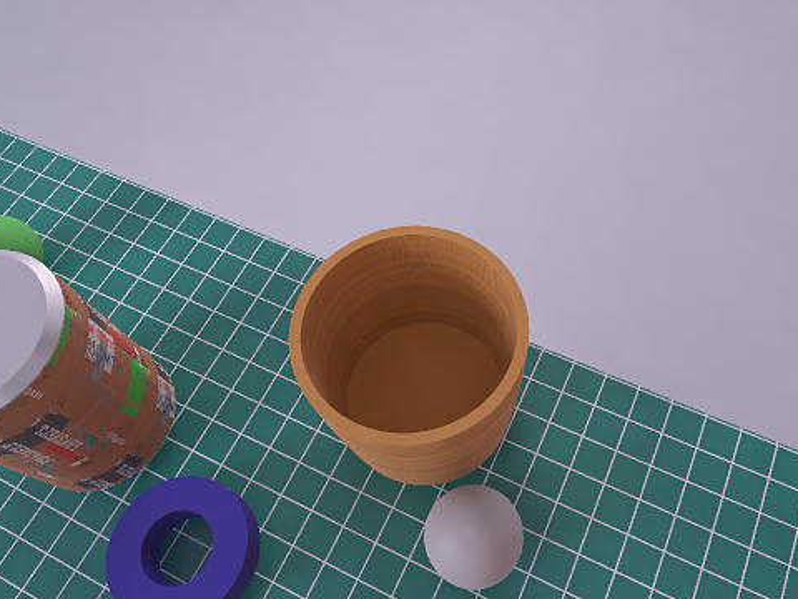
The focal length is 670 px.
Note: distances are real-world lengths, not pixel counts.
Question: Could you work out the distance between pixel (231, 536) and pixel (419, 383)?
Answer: 11.0 cm

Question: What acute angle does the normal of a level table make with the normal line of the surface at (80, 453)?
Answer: 90 deg

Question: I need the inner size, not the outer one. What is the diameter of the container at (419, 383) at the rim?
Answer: 8.5 cm

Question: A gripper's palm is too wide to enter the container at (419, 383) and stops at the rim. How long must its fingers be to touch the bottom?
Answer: 8.0 cm

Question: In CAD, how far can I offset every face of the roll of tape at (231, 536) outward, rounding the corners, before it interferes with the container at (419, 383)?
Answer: 5.4 cm

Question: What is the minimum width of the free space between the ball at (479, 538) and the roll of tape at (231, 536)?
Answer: 7.8 cm

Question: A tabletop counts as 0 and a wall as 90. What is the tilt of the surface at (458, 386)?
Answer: 0 deg

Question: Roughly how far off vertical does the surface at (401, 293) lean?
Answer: 3 deg

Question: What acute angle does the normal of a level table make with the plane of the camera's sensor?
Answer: 62 deg

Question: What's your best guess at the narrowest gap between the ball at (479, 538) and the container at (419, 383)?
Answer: 0.7 cm

